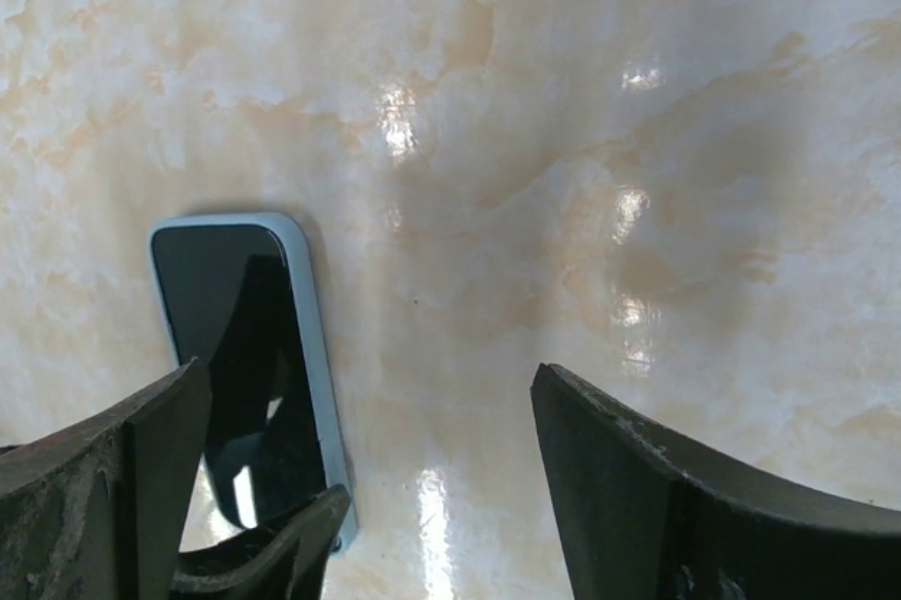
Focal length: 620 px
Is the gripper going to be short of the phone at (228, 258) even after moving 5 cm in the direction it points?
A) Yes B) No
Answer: A
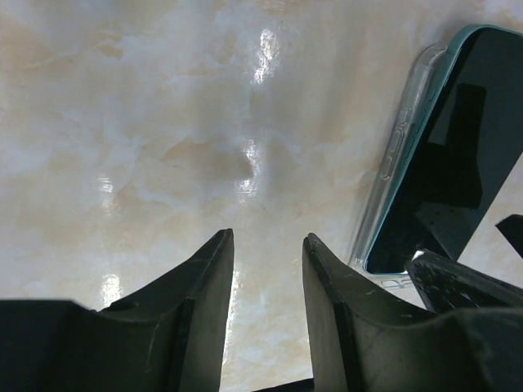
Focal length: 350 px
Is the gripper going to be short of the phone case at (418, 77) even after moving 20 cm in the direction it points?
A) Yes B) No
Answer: B
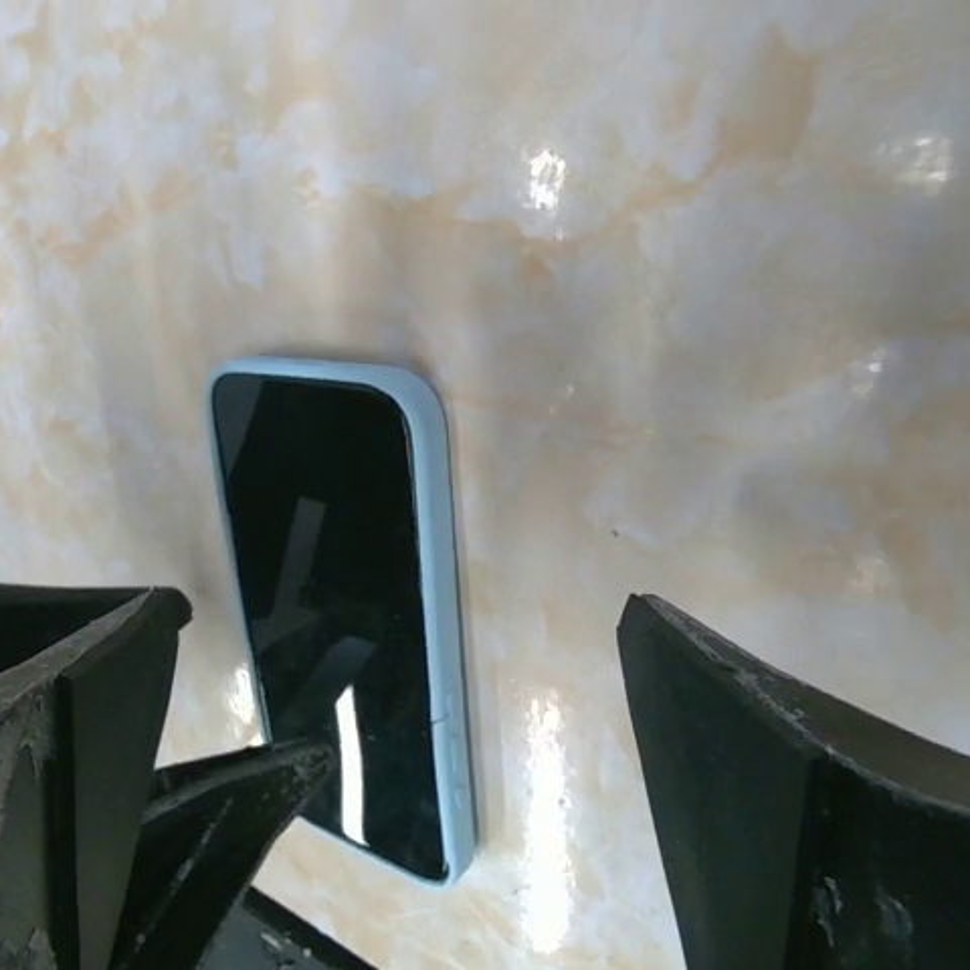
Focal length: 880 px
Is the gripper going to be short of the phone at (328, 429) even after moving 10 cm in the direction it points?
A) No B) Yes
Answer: A
